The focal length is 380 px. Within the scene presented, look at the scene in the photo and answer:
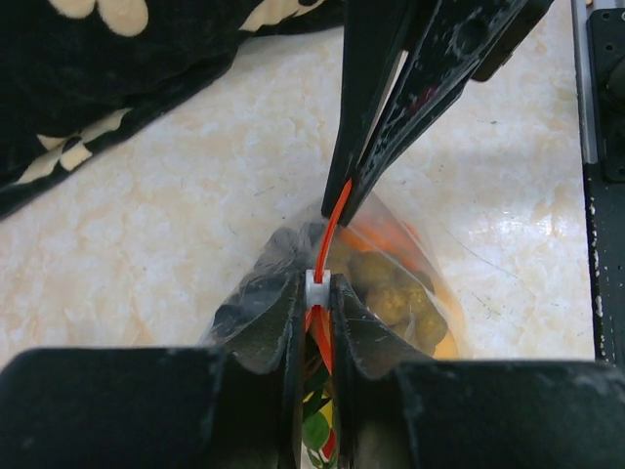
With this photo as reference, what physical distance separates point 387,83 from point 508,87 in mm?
371

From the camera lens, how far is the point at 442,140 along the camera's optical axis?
0.412 m

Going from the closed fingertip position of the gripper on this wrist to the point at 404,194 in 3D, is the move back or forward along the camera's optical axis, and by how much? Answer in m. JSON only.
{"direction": "forward", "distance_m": 0.254}

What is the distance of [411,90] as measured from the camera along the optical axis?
0.381 ft

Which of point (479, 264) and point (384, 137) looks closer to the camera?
point (384, 137)

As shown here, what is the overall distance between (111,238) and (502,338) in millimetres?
430

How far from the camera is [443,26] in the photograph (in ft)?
0.337

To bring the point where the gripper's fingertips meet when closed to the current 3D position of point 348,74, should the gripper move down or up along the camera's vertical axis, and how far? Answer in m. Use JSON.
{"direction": "up", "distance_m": 0.068}

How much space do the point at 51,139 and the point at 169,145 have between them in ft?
0.421

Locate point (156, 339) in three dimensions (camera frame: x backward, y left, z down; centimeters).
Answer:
(-40.3, 17.1, 11.1)

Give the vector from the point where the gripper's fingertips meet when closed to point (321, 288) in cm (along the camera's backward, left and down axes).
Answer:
(0.8, -0.1, 0.1)

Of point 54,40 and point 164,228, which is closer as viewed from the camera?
point 54,40

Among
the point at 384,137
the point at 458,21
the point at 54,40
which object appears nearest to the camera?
the point at 458,21

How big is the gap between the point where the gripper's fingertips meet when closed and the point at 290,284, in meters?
0.021

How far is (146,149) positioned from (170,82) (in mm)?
85

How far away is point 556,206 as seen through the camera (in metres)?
0.380

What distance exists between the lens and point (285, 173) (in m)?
0.428

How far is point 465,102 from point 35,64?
43.3 centimetres

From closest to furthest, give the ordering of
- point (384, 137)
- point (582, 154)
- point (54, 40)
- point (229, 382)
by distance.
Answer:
point (229, 382), point (384, 137), point (54, 40), point (582, 154)

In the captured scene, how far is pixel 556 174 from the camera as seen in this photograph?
387 mm

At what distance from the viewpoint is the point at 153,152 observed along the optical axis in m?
0.457

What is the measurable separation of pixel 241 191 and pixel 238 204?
1.6 centimetres

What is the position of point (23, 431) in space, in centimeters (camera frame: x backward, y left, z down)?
(-3.0, 2.3, 1.6)

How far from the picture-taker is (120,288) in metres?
0.421

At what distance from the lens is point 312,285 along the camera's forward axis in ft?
0.464

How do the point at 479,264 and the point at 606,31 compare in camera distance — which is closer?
the point at 479,264

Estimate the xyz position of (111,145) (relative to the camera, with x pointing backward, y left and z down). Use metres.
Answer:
(-0.462, 0.251, -0.110)
